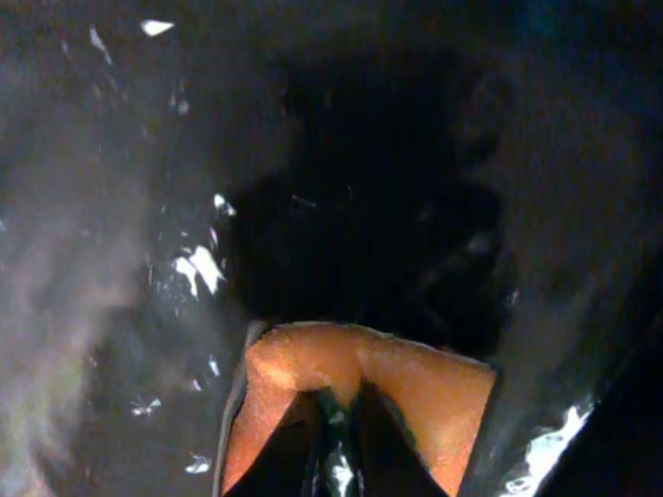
camera-to-surface at [105, 112] distance:
87mm
camera depth of the yellow-orange sponge at [426, 394]:
88mm
the surface at [647, 181] range from camera:
85mm
estimated depth of the surface at [638, 236]:
87mm
Euclidean distance the surface at [647, 181] to the yellow-orange sponge at [426, 394]:
59mm
